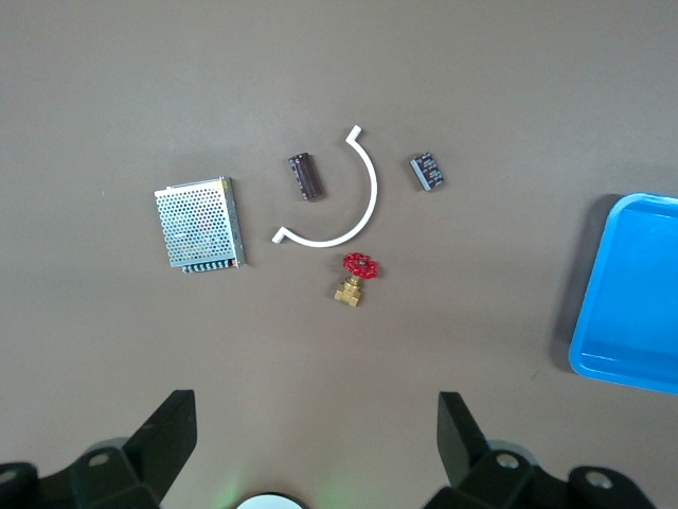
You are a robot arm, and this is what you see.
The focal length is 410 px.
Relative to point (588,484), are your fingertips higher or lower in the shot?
In the shot, the fingertips appear higher than point (588,484).
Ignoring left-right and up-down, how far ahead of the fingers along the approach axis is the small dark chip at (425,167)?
It's 39.8 cm.
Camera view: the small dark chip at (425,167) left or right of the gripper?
Right for the small dark chip at (425,167).
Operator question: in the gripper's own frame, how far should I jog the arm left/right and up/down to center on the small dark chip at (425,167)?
Shift 12.0 cm right and 15.1 cm up.
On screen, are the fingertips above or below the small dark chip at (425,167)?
The fingertips appear below the small dark chip at (425,167) in the image.
